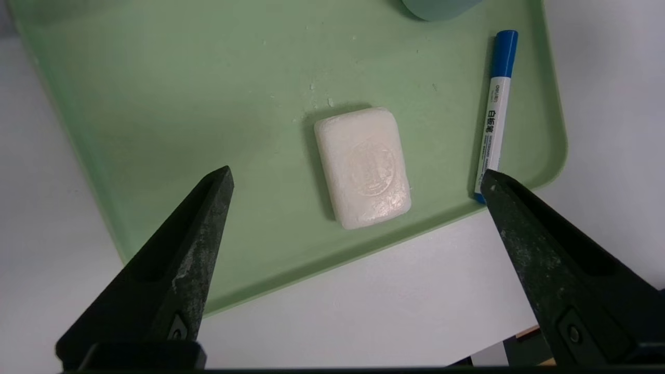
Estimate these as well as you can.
When the point at <383, 152> and the point at <538, 341> are compared by camera distance, the farther is the point at <538, 341>.
When the point at <400, 303> and the soap at pixel <364, 166> are compared by camera distance, the farther is the point at <400, 303>.
When the marker at pixel <494, 111> and the point at <626, 325> are compared by camera distance, the farther is the marker at pixel <494, 111>.
When the point at <350, 62> and the point at <573, 38> are compared by camera distance, the farther is the point at <573, 38>.
distance from the point at <455, 95> to the marker at pixel <494, 111> is roughly 1.4 in
The depth at the point at <455, 95> is 11.2 in.
